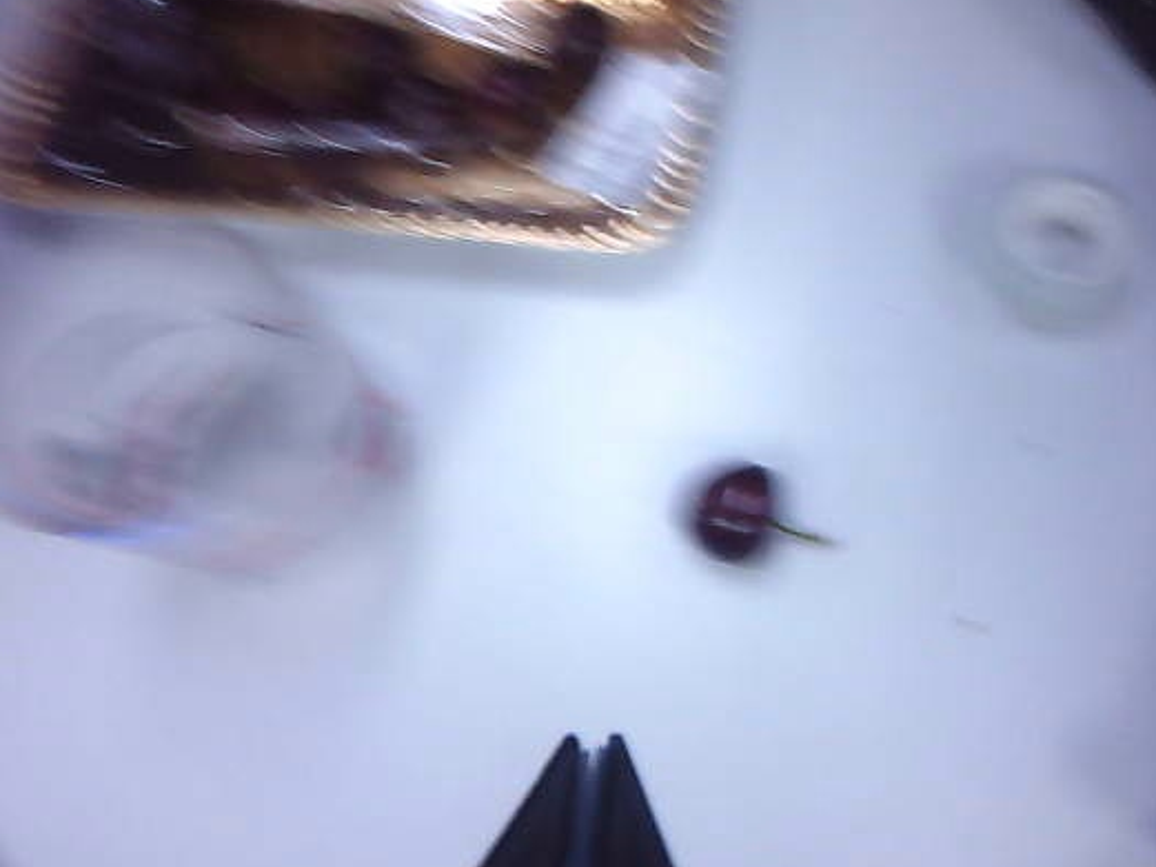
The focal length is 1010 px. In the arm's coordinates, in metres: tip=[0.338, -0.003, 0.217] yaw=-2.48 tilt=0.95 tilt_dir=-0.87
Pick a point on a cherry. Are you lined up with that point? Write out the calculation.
Cherry: at (733, 519)
Going straight down, the gripper lands at: (698, 770)
Error right in the picture ≈ 0.010 m
Error up in the picture ≈ 0.063 m
Picture right, in the arm's axes = (cos(yaw), sin(yaw)) = (cos(-2.48), sin(-2.48)) = (-0.789, -0.614)
Picture up, in the arm's axes = (-sin(yaw), cos(yaw)) = (0.614, -0.789)
Move = error right × picture right + error up × picture up = 0.010 × (-0.789, -0.614) + 0.063 × (0.614, -0.789) = (0.031, -0.056) m
New position = tip + move = (0.338, -0.003) + (0.031, -0.056) = (0.369, -0.059) m
Distance to move = √(0.031² + (-0.056)²) = 0.064 m
Lined up (within 0.02 m)? 0.064 ≥ 0.02, so no
